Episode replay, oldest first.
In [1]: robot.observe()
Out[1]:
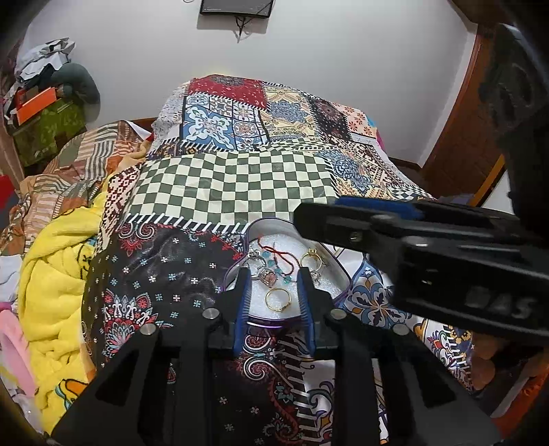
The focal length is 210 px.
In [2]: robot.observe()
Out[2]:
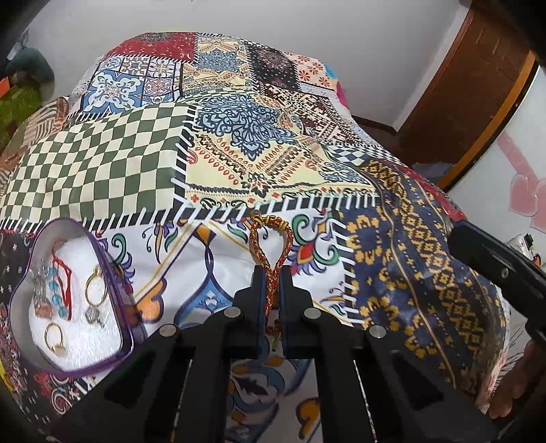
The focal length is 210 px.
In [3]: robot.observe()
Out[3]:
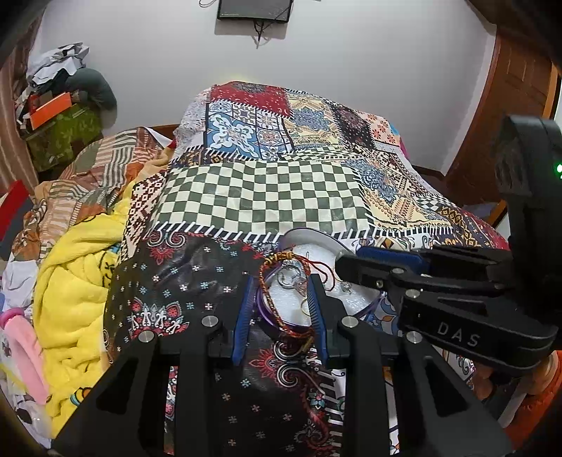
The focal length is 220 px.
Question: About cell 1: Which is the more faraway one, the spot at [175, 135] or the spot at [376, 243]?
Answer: That's the spot at [175, 135].

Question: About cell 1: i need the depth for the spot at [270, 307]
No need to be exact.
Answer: About 0.14 m from the camera.

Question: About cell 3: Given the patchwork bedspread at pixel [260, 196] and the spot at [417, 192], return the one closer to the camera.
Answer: The patchwork bedspread at pixel [260, 196] sits closer.

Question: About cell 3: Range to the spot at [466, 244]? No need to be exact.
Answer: It's 0.26 m away.

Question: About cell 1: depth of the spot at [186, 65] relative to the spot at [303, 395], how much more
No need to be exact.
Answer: by 0.83 m

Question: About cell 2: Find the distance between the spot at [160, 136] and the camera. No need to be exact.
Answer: Roughly 0.14 m.

